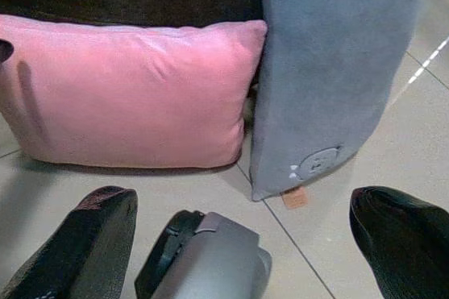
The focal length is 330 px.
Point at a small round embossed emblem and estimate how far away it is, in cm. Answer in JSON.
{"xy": [318, 162], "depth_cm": 52.2}
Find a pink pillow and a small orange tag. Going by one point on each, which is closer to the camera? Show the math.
Pink pillow: pixel (130, 93), depth ≈ 41.3 cm
Small orange tag: pixel (294, 198), depth ≈ 59.1 cm
Compare the depths: 41.3 < 59.1
Answer: pink pillow
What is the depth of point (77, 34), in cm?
38.9
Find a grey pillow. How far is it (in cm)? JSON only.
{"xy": [332, 76], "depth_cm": 40.8}
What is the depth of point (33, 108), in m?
0.424
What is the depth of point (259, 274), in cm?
21.2
